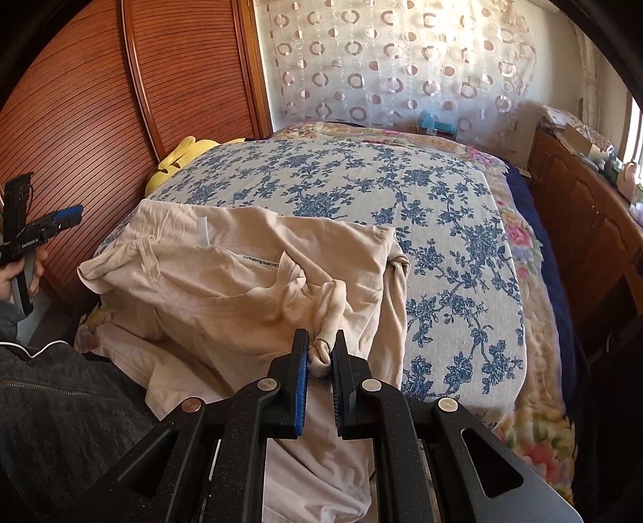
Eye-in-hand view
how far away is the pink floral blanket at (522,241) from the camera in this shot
61.9 centimeters
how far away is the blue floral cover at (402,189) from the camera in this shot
34.8 centimeters
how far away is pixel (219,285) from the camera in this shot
22.4 centimeters
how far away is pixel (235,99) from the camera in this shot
107.6 centimeters
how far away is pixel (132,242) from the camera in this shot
27.8 centimeters
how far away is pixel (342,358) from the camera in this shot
9.3 centimeters
